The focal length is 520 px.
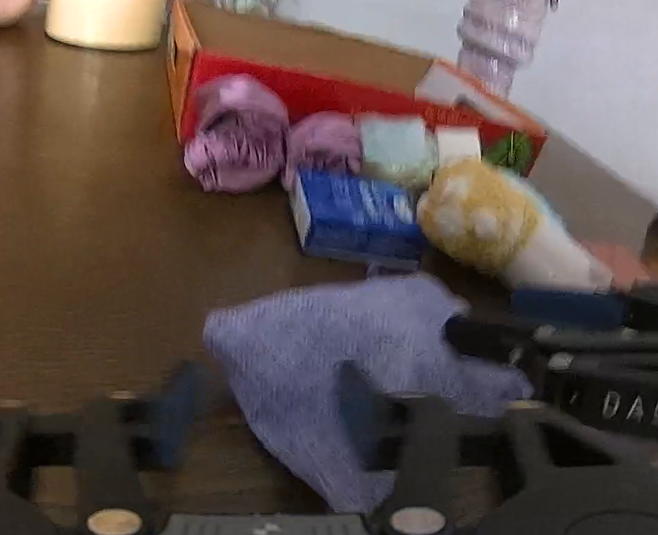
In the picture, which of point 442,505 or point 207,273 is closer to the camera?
point 442,505

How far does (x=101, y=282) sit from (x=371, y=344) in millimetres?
122

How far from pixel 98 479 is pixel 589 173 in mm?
785

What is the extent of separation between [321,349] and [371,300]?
32mm

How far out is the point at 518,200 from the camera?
0.941 ft

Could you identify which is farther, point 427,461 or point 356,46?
point 356,46

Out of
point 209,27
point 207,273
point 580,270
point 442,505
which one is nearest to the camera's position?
point 442,505

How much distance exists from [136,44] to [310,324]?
46.7cm

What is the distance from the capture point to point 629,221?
578 mm

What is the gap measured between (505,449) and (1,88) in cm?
43.0

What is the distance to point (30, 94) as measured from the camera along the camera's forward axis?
345mm

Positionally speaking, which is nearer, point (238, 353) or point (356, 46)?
point (238, 353)

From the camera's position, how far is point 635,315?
215 mm

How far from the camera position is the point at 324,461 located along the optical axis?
0.166 metres

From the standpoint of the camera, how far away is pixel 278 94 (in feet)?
1.145

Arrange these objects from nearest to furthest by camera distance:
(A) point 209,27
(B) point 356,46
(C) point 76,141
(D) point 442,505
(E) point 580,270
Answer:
(D) point 442,505 → (E) point 580,270 → (C) point 76,141 → (A) point 209,27 → (B) point 356,46

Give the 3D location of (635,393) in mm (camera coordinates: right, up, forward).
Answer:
(88, -36, 126)

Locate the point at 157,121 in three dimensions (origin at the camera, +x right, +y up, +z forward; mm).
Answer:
(-129, 110, 367)

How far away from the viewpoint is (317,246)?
28.3 centimetres

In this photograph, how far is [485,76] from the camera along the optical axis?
77.8 centimetres

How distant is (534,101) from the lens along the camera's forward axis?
3.128ft

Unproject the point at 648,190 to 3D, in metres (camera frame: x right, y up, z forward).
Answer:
(0.541, 0.120, 0.744)

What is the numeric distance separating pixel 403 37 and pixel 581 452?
144.3cm
